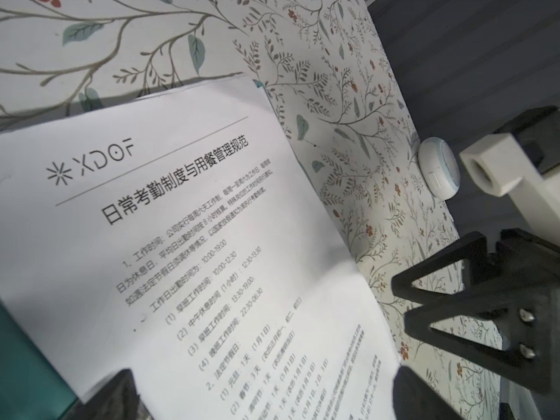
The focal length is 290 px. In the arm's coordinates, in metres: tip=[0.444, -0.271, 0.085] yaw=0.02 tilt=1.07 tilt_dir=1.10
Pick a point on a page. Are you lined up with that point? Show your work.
Page: pixel (141, 224)
Spot straight below the gripper: (169, 377)
Gap right in the image ≈ -0.026 m
Gap up in the image ≈ 0.068 m
Image right, in the arm's axes = (cos(yaw), sin(yaw)) = (cos(0.02), sin(0.02)) = (1.000, 0.020)
Image up, in the arm's axes = (-sin(yaw), cos(yaw)) = (-0.020, 1.000)
Move = gap right · image right + gap up · image up = -0.026 · (1.000, 0.020) + 0.068 · (-0.020, 1.000) = (-0.027, 0.067) m
Target = tip + move = (0.444, -0.271) + (-0.027, 0.067) = (0.417, -0.204) m
Length of the move = √((-0.027)² + 0.067²) = 0.072 m
Lined up (within 0.02 m)? 0.072 ≥ 0.02, so no
